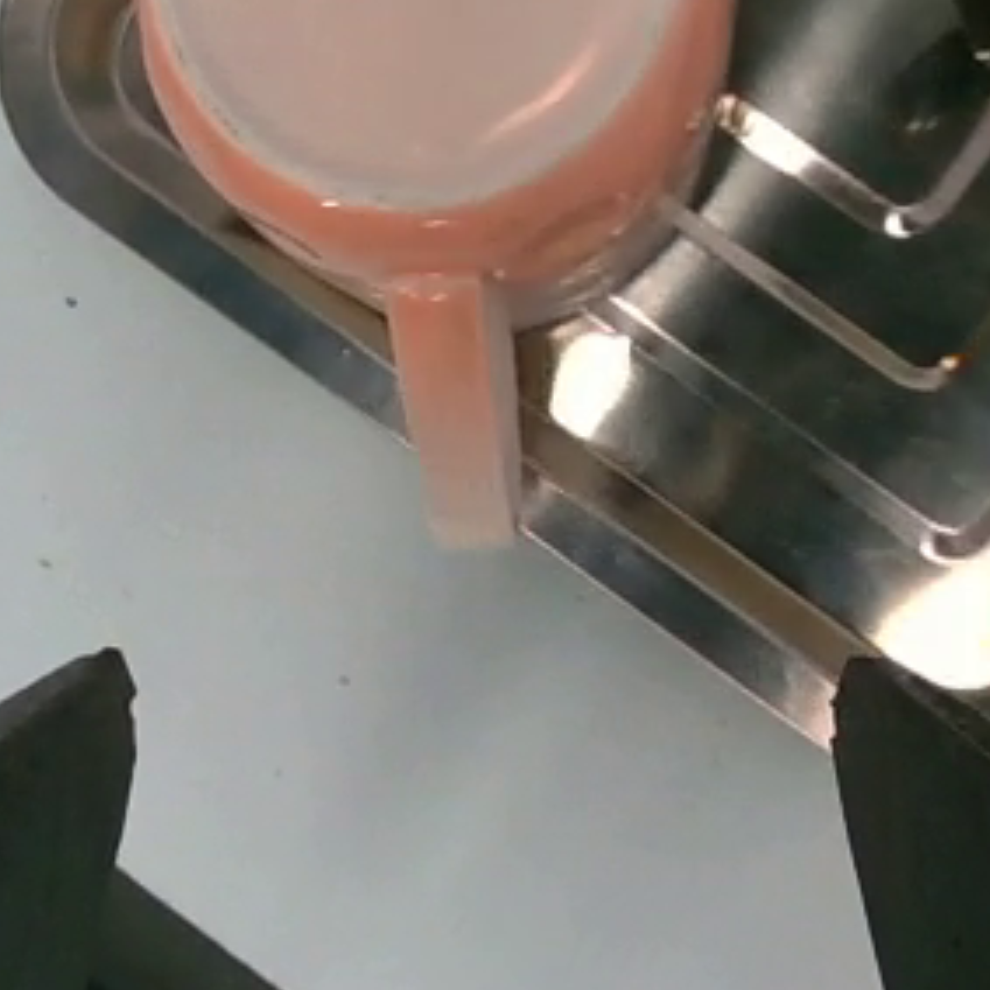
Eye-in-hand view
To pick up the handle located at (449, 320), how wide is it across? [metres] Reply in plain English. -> Best guess: 0.017 m.
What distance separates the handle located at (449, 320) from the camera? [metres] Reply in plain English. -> 0.193 m or so.
